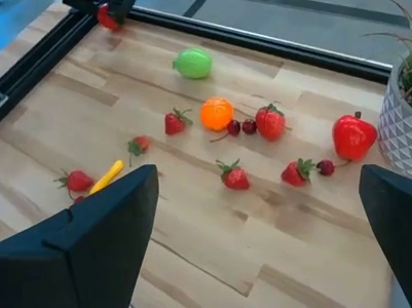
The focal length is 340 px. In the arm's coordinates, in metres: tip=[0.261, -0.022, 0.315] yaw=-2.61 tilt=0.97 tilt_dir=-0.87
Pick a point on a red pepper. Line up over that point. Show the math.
Red pepper: pixel (353, 137)
Spot straight below the gripper: (312, 296)
Offset right in the image ≈ 0.075 m
Offset up in the image ≈ 0.179 m
Image right, in the arm's axes = (cos(yaw), sin(yaw)) = (cos(-2.61), sin(-2.61)) = (-0.862, -0.507)
Image up, in the arm's axes = (-sin(yaw), cos(yaw)) = (0.507, -0.862)
Move = offset right * image right + offset up * image up = 0.075 * (-0.862, -0.507) + 0.179 * (0.507, -0.862) = (0.026, -0.192) m
New position = tip + move = (0.261, -0.022) + (0.026, -0.192) = (0.287, -0.214) m
Length of the move = sqrt(0.026^2 + (-0.192)^2) = 0.194 m
Lined up to begin with (within 0.02 m)? 0.194 >= 0.02, so no
